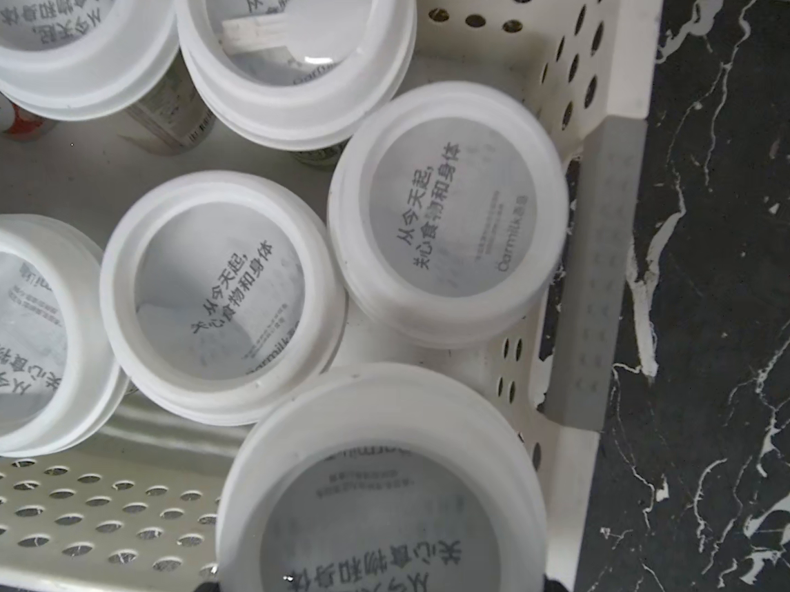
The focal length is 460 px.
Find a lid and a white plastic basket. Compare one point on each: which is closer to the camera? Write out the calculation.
Lid: pixel (449, 183), depth ≈ 13.6 cm
White plastic basket: pixel (90, 522), depth ≈ 17.1 cm
Compare the depths: 13.6 < 17.1
Closer to the camera: lid
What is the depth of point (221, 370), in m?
0.14
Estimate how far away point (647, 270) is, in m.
0.21
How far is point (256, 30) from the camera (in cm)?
13.7
